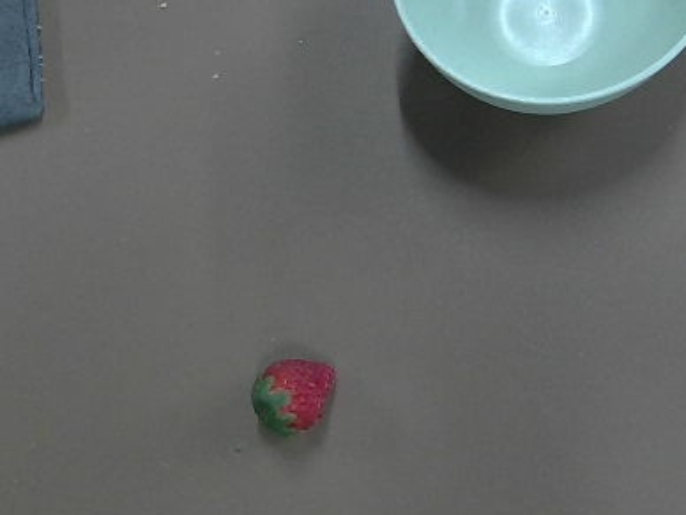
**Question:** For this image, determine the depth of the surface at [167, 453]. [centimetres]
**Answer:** About 37.8 cm.

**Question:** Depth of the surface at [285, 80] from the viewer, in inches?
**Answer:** About 15.8 in.

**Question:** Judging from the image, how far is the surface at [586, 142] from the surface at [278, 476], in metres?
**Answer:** About 0.202 m.

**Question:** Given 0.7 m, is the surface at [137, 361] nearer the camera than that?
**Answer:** Yes.

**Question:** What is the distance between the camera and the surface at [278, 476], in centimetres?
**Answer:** About 36.5 cm.

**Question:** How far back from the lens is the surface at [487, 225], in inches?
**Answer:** About 14.4 in.

